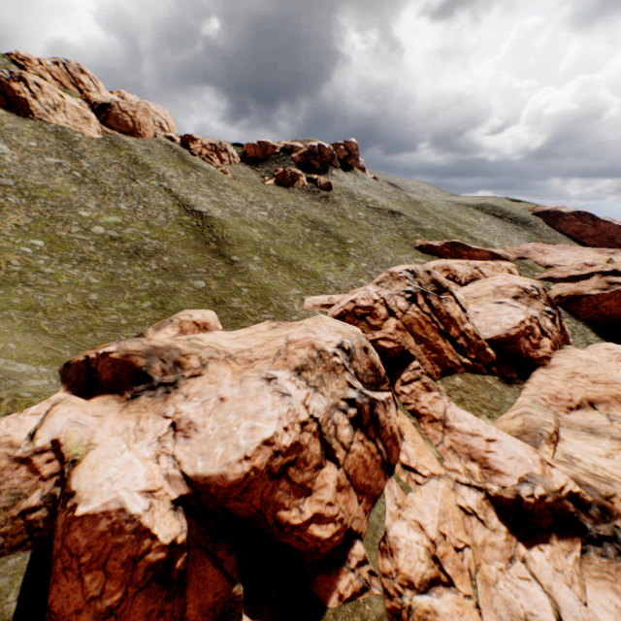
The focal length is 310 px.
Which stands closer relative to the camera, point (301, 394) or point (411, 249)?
point (301, 394)

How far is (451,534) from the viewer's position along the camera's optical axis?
17.3m

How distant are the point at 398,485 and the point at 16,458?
802 inches

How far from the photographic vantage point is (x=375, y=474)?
18.7 meters

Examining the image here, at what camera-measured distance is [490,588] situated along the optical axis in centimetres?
1605

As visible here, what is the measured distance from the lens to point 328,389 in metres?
18.5

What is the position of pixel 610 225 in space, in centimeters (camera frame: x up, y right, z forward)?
(2042, 7224, 7469)

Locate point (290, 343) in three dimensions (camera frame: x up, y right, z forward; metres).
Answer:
(-2.32, -1.38, 21.48)

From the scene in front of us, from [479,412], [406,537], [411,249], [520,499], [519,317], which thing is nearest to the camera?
[406,537]

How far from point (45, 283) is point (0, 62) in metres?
62.3

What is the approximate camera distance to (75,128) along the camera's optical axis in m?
49.5

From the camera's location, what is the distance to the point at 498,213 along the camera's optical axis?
7931cm

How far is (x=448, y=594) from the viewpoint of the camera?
14.9 meters

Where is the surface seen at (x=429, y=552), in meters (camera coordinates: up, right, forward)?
(-12.49, 6.13, 16.02)

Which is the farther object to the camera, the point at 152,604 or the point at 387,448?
the point at 387,448

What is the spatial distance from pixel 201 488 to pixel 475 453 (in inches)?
719

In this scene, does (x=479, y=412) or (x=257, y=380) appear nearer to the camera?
(x=257, y=380)

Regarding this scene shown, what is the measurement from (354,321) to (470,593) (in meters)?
19.0

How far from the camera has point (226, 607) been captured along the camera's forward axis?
41.3 ft

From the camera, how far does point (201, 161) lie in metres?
57.8

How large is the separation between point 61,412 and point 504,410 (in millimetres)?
31687

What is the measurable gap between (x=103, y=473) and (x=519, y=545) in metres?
22.3

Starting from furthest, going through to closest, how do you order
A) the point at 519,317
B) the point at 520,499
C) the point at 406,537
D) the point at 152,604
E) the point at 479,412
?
the point at 519,317
the point at 479,412
the point at 520,499
the point at 406,537
the point at 152,604
